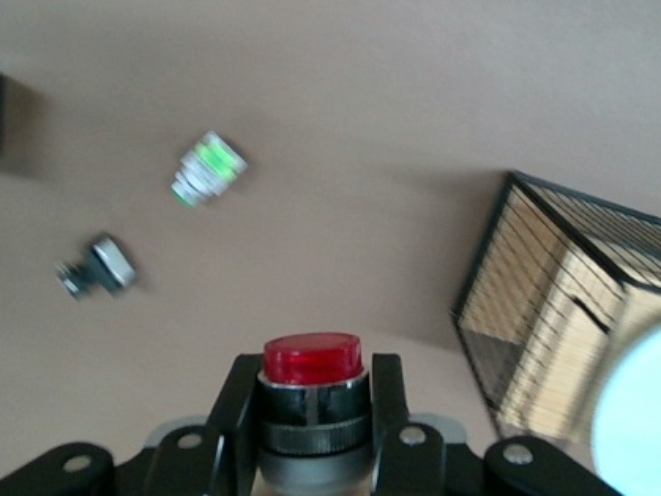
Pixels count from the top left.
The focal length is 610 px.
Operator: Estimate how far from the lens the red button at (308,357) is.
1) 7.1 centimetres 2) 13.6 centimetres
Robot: 2
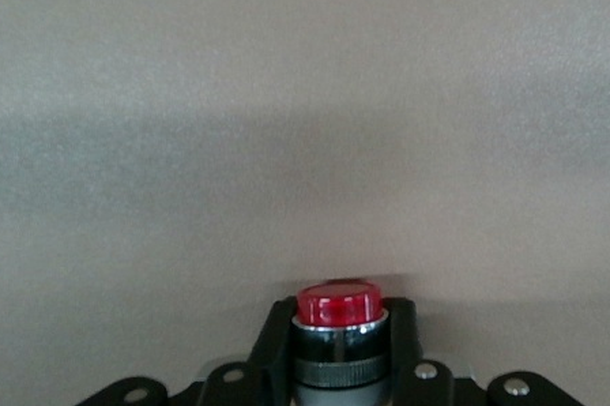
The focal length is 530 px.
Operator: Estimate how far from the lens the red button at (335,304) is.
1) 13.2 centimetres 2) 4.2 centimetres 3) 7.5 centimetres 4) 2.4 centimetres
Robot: 1
